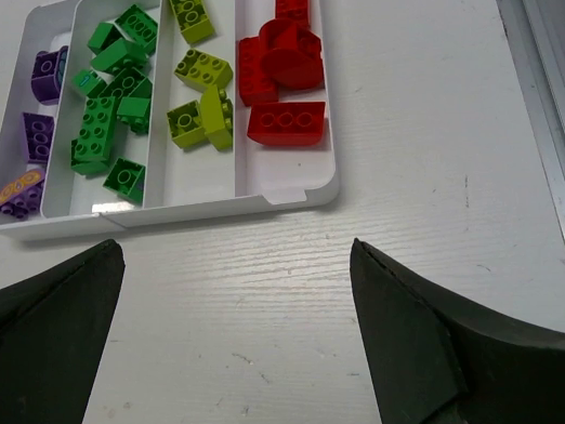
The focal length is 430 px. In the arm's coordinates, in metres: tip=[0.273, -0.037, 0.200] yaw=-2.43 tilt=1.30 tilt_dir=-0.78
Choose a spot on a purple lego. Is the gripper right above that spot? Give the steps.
Purple lego: pixel (50, 64)
Spot straight below the gripper: (318, 320)
Offset right in the image ≈ -0.257 m
Offset up in the image ≈ 0.260 m
Image right, in the arm's axes = (cos(yaw), sin(yaw)) = (cos(-2.43), sin(-2.43)) = (-0.757, -0.653)
Image up, in the arm's axes = (-sin(yaw), cos(yaw)) = (0.653, -0.757)
Move = offset right · image right + offset up · image up = -0.257 · (-0.757, -0.653) + 0.260 · (0.653, -0.757) = (0.364, -0.029) m
Goal = tip + move = (0.273, -0.037) + (0.364, -0.029) = (0.637, -0.066) m
Distance to move = √(0.364² + (-0.029)²) = 0.365 m
Lined up (within 0.02 m)? 0.365 ≥ 0.02, so no
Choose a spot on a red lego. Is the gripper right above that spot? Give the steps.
Red lego: pixel (294, 123)
Spot straight below the gripper: (318, 320)
Offset right in the image ≈ -0.007 m
Offset up in the image ≈ 0.156 m
Image right, in the arm's axes = (cos(yaw), sin(yaw)) = (cos(-2.43), sin(-2.43)) = (-0.757, -0.653)
Image up, in the arm's axes = (-sin(yaw), cos(yaw)) = (0.653, -0.757)
Move = offset right · image right + offset up · image up = -0.007 · (-0.757, -0.653) + 0.156 · (0.653, -0.757) = (0.107, -0.114) m
Goal = tip + move = (0.273, -0.037) + (0.107, -0.114) = (0.380, -0.151) m
Distance to move = √(0.107² + (-0.114)²) = 0.156 m
Lined up (within 0.02 m)? 0.156 ≥ 0.02, so no
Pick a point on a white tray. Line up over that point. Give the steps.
White tray: pixel (201, 183)
Spot straight below the gripper: (318, 320)
Offset right in the image ≈ -0.098 m
Offset up in the image ≈ 0.123 m
Image right, in the arm's axes = (cos(yaw), sin(yaw)) = (cos(-2.43), sin(-2.43)) = (-0.757, -0.653)
Image up, in the arm's axes = (-sin(yaw), cos(yaw)) = (0.653, -0.757)
Move = offset right · image right + offset up · image up = -0.098 · (-0.757, -0.653) + 0.123 · (0.653, -0.757) = (0.155, -0.029) m
Goal = tip + move = (0.273, -0.037) + (0.155, -0.029) = (0.428, -0.066) m
Distance to move = √(0.155² + (-0.029)²) = 0.158 m
Lined up to begin with (within 0.02 m)? 0.158 ≥ 0.02, so no
